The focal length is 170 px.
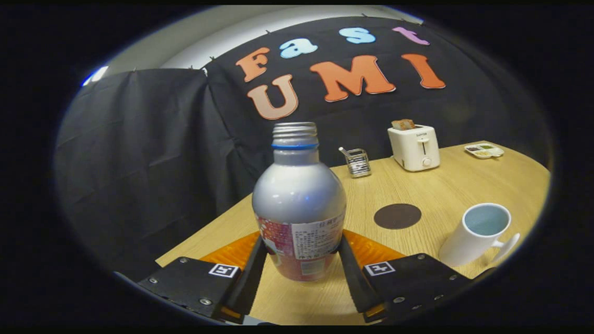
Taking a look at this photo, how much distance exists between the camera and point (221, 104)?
111.0 centimetres

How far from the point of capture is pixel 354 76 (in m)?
0.75

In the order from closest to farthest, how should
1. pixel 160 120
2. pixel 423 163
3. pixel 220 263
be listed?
1. pixel 220 263
2. pixel 423 163
3. pixel 160 120

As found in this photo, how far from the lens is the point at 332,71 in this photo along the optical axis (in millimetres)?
790

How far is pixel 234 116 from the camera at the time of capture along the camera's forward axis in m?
1.13

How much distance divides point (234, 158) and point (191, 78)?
0.84 m

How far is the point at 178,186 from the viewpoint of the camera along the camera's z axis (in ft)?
2.81

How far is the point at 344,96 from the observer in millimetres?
828

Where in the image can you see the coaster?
[397,216]

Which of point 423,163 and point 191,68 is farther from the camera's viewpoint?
point 191,68

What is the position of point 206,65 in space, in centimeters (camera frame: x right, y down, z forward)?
(-74.2, -97.6, 101.9)

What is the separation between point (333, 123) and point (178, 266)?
96.1 centimetres

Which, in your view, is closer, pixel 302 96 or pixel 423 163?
pixel 423 163

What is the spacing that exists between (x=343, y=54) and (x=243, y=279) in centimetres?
104.3

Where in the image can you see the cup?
(474, 234)

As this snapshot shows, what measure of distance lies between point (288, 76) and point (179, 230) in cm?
127.1

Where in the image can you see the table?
(444, 186)

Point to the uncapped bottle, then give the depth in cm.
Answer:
(299, 201), 9.5 cm

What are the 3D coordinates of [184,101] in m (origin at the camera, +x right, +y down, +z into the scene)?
(-0.788, -0.535, 0.931)

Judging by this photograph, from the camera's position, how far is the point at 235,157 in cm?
113.4

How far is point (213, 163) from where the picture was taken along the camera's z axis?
3.500 feet
